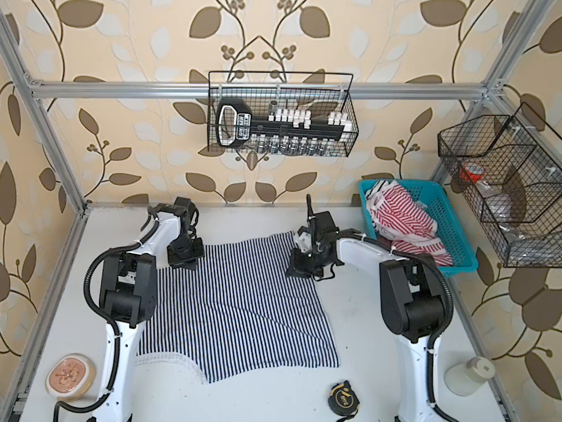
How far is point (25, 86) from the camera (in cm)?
90.8
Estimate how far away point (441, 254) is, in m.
1.01
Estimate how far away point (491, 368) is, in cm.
76.8
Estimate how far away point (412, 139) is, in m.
1.07
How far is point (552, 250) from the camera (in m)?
0.66
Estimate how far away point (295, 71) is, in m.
0.91
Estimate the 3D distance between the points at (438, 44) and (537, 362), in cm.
77.0
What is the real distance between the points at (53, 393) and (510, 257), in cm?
99.7
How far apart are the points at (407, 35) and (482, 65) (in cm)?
22.6
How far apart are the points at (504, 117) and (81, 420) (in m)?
1.12
